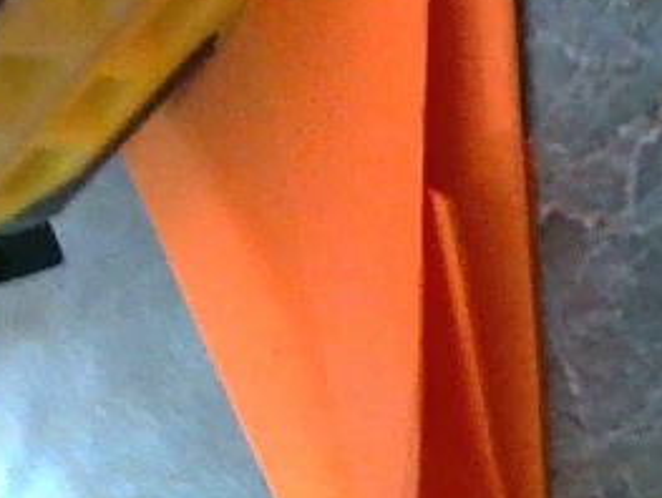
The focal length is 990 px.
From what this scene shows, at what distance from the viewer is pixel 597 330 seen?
7.4 centimetres

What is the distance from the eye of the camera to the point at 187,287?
0.139m

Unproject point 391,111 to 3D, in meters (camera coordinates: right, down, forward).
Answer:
(0.005, -0.012, 0.087)

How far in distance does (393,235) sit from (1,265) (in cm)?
7.8

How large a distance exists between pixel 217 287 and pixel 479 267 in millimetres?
55

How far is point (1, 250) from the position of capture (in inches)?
5.78

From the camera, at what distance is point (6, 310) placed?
0.909ft

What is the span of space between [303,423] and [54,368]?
0.461 feet

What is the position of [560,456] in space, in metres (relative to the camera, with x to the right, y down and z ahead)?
(0.019, 0.017, 0.081)

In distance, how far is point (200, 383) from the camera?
15.4 centimetres

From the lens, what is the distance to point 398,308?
90 mm

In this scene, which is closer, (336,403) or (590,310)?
(590,310)

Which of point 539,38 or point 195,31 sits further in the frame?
point 195,31

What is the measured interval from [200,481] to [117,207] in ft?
0.160

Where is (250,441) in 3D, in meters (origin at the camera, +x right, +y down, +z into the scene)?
(-0.010, 0.026, 0.132)

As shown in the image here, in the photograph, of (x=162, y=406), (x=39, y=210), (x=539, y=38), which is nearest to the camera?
(x=539, y=38)

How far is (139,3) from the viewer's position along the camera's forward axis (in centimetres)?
9.5

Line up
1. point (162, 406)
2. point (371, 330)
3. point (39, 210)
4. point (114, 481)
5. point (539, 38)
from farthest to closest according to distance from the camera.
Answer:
point (114, 481)
point (162, 406)
point (39, 210)
point (371, 330)
point (539, 38)

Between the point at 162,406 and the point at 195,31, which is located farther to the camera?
the point at 162,406

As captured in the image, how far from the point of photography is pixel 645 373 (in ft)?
0.233

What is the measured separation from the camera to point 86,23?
9.0cm
